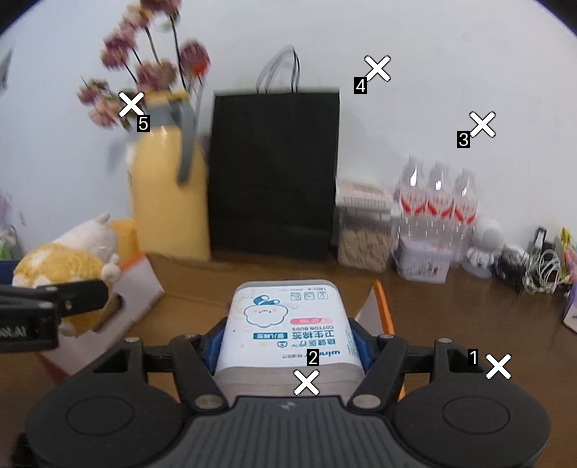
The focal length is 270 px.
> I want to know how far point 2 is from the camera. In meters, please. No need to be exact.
approximately 0.08 m
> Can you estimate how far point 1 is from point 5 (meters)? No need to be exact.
approximately 0.81 m
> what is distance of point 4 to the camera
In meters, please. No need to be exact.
approximately 0.44 m
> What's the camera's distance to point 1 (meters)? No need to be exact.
approximately 0.26 m
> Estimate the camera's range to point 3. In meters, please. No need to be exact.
approximately 0.43 m
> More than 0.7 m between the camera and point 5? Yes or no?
no
